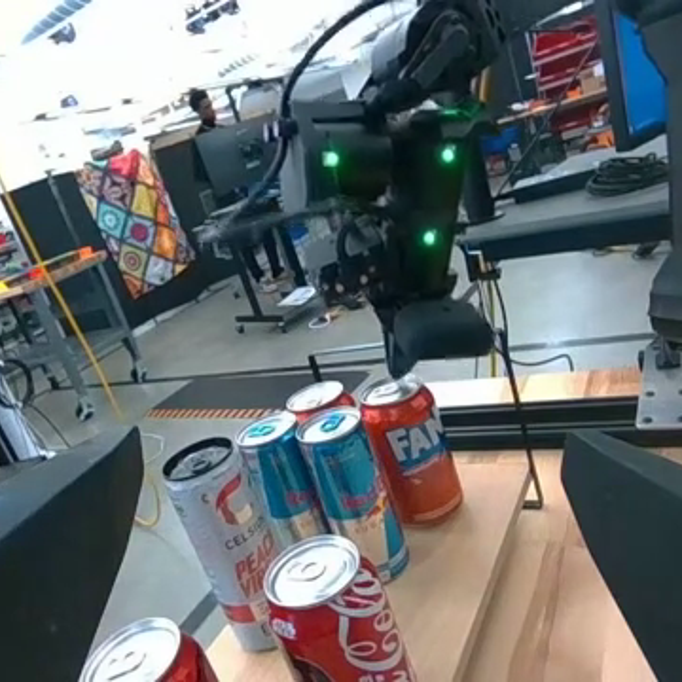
Input: If this picture were projected onto a screen, which side would the silver-topped can at x=215, y=499 be on for the audience in front: right or left?
Output: left
Input: If the photo is rotated 180 degrees, on which side of the silver-topped can at x=215, y=499 does the blue-and-silver can at x=355, y=495 appear, left or right?
Output: left
Input: If the camera moved only as far as the red cola can at x=328, y=605 is away, would it still fall short of the blue-and-silver can at x=355, y=495?
Output: yes
Input: Someone says the orange can at x=400, y=417 is nearer to the camera than the red cola can at x=328, y=605. Are they right?
Output: no
